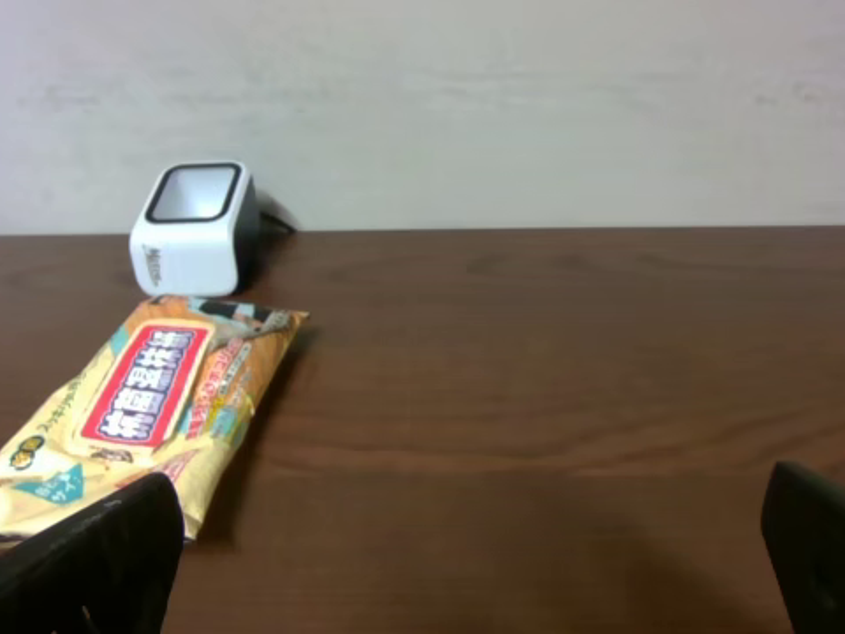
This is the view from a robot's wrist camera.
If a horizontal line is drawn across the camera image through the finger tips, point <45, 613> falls below it.
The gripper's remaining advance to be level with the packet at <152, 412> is 18.1 centimetres.
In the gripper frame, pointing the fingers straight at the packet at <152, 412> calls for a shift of 16.6 centimetres to the left and 10.2 centimetres down.
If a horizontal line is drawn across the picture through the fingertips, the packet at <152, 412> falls above it.
